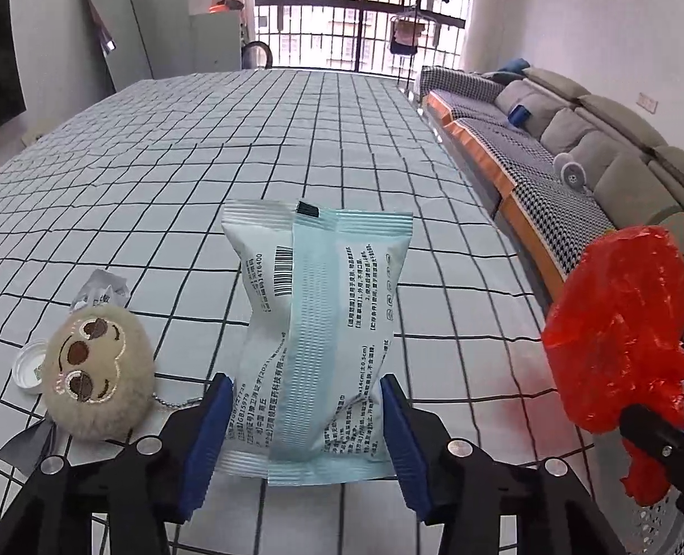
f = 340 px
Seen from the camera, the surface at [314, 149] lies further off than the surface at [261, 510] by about 11 inches.
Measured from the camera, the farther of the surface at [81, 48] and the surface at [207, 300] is the surface at [81, 48].
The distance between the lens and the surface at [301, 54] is 128 inches.
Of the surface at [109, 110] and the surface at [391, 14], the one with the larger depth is the surface at [391, 14].
